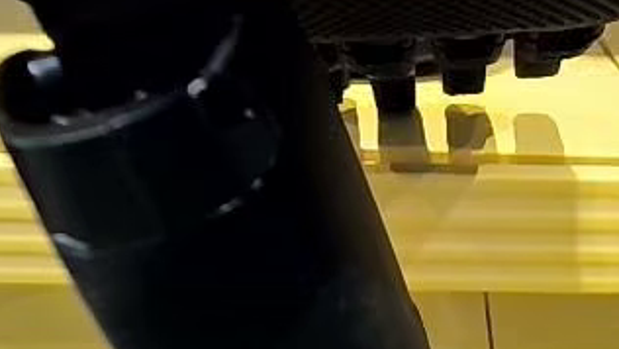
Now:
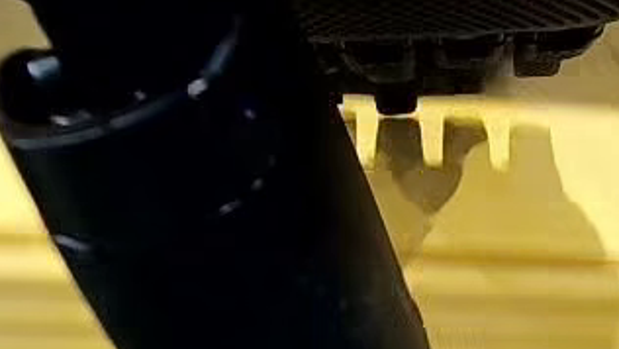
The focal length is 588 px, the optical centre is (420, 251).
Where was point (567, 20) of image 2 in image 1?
on the gripper
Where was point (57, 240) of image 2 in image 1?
on the gripper
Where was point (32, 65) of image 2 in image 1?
on the gripper
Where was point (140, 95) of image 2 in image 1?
on the gripper
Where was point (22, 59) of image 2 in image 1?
on the gripper
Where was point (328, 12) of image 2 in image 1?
on the gripper
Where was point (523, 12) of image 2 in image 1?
on the gripper
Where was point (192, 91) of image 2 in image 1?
on the gripper
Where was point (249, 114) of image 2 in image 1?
on the gripper
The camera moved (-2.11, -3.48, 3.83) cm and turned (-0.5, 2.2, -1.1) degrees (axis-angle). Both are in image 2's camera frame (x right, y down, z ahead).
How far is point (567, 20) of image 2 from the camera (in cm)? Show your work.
In image 1: it moves with the camera, so can't triangulate
Depth by eye ≈ 8.0 cm
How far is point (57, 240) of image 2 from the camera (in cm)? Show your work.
In image 1: it moves with the camera, so can't triangulate
Depth by eye ≈ 5.6 cm
